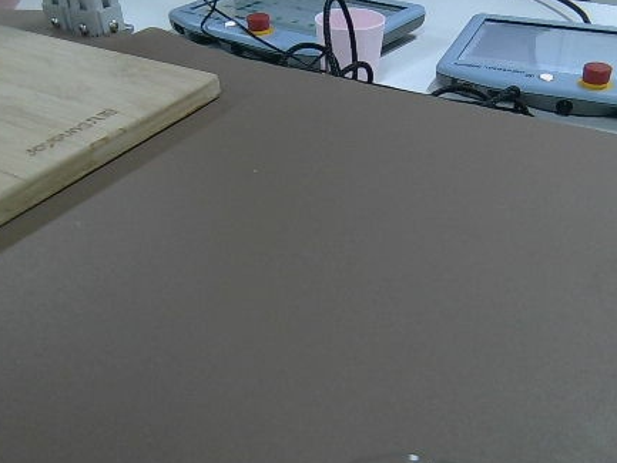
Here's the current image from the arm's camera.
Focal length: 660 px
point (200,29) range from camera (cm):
86
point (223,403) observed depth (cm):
26
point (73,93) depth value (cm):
47
